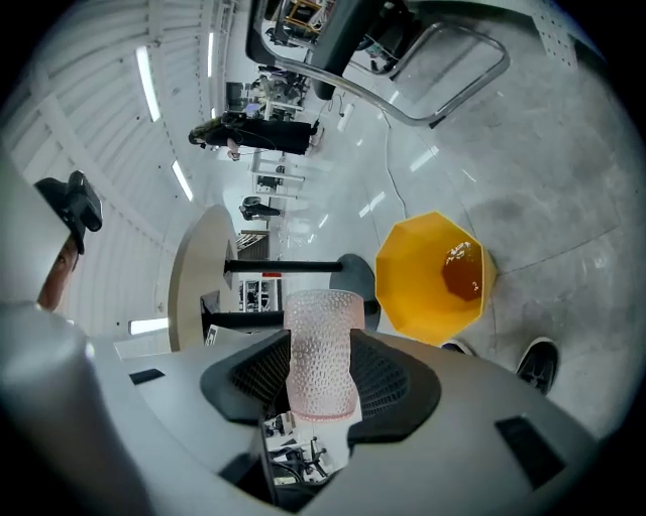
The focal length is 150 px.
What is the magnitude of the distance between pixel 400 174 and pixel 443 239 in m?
0.385

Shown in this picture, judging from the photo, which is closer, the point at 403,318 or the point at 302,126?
the point at 403,318

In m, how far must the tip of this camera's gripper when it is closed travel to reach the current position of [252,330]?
0.524

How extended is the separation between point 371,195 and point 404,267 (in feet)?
1.770

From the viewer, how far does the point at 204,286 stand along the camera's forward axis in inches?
16.87

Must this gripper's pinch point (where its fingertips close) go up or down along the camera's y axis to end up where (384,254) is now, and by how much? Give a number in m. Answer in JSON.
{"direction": "up", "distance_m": 0.053}

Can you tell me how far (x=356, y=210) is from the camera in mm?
904

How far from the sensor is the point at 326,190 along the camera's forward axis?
135.7 cm

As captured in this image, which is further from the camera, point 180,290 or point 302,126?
point 302,126

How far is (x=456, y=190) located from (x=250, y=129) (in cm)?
206.2

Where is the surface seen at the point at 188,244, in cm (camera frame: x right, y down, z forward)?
(-34.1, -2.6, 32.2)

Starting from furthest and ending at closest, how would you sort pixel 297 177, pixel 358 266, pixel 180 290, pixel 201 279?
pixel 297 177 > pixel 358 266 > pixel 201 279 > pixel 180 290

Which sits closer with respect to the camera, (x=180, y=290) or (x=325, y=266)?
(x=180, y=290)

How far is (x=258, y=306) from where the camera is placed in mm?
3900

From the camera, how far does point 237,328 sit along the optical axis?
0.482 metres

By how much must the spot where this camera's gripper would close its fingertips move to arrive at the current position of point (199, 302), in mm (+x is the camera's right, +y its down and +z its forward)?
(-359, 94, 272)

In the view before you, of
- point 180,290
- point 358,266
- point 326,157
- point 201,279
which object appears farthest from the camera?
point 326,157

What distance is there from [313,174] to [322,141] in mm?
414

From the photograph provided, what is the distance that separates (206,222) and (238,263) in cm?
40.3

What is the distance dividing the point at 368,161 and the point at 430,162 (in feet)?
1.339

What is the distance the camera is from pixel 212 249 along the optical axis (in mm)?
522

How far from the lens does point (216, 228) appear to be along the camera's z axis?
561 millimetres

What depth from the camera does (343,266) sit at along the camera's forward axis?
1.029 meters

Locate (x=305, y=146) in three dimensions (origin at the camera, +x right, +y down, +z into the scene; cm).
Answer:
(-18.8, -136.7, 169.0)

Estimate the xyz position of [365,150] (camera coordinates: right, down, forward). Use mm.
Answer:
(272, -620, 786)

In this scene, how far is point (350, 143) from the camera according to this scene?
0.940m

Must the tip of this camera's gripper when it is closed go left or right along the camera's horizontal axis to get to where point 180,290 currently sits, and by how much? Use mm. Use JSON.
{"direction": "left", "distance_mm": 316}
